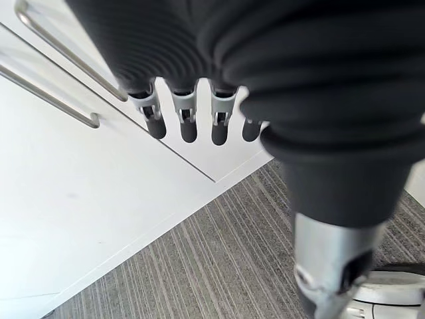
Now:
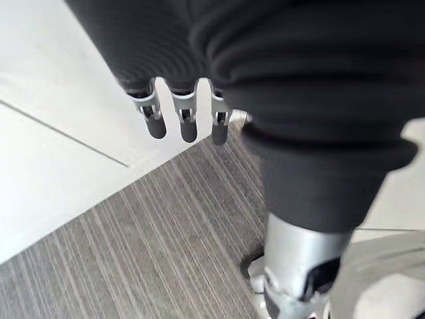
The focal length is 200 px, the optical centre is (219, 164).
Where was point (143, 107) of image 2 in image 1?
on the gripper
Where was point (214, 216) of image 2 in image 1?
hidden
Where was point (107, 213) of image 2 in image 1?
[194, 228]
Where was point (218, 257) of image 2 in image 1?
hidden
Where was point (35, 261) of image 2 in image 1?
[134, 271]
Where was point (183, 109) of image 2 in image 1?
on the gripper
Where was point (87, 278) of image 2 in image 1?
[178, 290]
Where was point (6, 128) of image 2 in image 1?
[134, 148]
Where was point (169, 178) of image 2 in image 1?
[250, 193]
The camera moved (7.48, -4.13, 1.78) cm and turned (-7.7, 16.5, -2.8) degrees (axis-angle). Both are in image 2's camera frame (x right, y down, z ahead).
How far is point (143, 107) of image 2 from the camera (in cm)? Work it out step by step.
In image 1: it moves with the camera, so can't triangulate
Depth ~ 13.2 cm
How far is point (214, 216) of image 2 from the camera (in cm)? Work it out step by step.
In image 1: hidden, so can't triangulate
Depth ~ 65.7 cm
